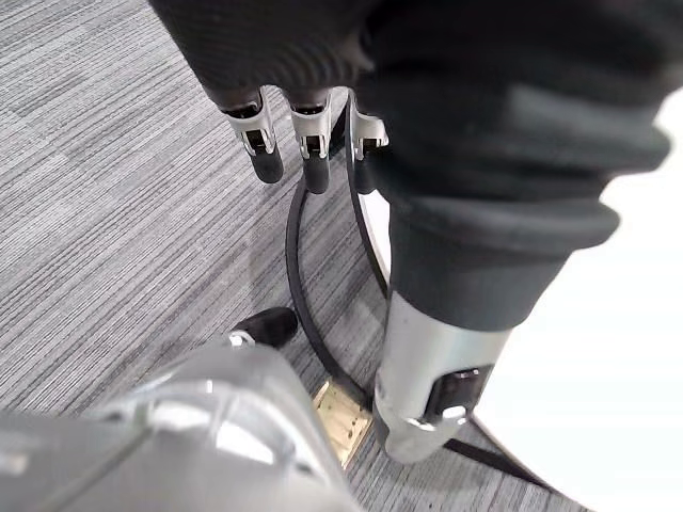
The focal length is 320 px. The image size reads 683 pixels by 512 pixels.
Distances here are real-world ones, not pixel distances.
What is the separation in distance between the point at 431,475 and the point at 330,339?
12.57 inches

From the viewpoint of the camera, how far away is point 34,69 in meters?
0.597

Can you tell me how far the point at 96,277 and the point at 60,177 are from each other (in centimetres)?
19.4

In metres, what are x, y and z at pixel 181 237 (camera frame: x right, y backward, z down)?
(-0.310, -0.595, -0.052)

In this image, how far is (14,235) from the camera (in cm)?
51.9

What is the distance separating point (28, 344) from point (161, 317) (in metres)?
0.183

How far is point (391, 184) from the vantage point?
6.4 cm

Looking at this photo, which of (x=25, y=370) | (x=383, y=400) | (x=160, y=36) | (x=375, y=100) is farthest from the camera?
(x=160, y=36)

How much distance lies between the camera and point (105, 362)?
1.682 ft

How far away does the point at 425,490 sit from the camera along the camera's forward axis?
0.602 metres

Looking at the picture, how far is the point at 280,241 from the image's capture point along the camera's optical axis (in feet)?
2.127

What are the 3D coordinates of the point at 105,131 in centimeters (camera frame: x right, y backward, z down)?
(-45.9, -60.4, -25.0)

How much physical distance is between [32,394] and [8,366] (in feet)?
0.180

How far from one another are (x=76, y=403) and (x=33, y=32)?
0.707 m

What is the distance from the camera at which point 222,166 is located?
65.2 cm

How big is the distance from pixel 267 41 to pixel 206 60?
2.2cm

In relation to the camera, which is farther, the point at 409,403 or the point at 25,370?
the point at 25,370

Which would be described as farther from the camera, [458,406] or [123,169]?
[123,169]

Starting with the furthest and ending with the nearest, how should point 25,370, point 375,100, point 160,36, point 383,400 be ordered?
1. point 160,36
2. point 25,370
3. point 383,400
4. point 375,100

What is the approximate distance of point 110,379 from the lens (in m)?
0.509

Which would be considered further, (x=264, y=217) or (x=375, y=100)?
(x=264, y=217)

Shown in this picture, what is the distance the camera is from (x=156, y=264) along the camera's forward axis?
1.872 feet

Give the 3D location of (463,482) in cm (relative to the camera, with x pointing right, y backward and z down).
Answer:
(22.0, -62.8, 42.2)
